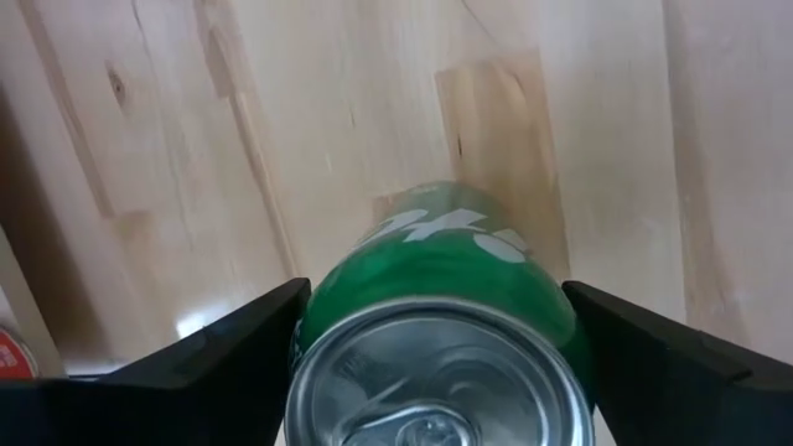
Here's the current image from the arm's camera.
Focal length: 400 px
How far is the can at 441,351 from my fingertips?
approximately 4.0 cm
